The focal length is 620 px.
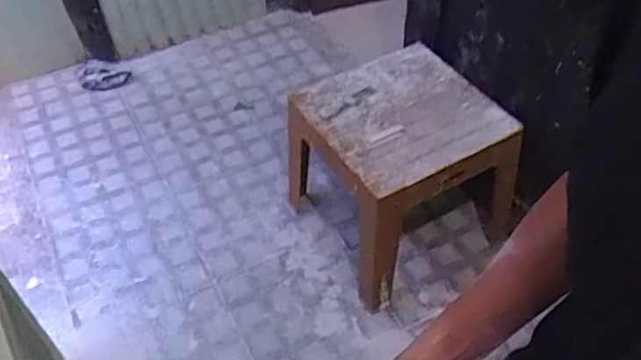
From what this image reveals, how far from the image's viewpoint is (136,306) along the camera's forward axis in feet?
5.819

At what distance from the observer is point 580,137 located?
1407 mm

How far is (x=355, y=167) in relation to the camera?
58.83 inches

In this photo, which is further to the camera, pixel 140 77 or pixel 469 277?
pixel 140 77

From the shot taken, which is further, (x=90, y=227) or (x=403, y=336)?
(x=90, y=227)

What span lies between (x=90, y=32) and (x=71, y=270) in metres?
0.877

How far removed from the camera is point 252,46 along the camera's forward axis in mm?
2494

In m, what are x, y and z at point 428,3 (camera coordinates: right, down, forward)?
(0.289, -0.469, 1.664)

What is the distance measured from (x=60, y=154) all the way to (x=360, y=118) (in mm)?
1155

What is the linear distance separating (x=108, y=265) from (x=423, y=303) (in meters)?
0.935

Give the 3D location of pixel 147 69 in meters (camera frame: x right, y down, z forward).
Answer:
(-0.665, -0.425, 2.409)

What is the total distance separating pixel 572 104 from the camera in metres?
1.424

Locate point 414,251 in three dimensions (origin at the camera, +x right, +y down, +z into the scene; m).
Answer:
(0.270, 0.207, 1.803)

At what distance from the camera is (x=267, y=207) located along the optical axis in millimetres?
2041

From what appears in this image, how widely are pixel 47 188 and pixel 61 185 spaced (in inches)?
1.87

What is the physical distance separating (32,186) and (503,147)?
150.9cm

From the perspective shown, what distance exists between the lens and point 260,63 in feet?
7.987

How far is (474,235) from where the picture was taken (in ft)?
6.074

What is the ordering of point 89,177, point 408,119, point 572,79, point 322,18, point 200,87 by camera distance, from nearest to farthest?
point 572,79 < point 408,119 < point 89,177 < point 200,87 < point 322,18

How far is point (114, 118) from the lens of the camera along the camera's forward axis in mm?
2274

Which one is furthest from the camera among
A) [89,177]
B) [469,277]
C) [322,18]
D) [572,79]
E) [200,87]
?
[322,18]

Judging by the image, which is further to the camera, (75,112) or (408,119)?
(75,112)

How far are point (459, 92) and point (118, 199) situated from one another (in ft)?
3.723
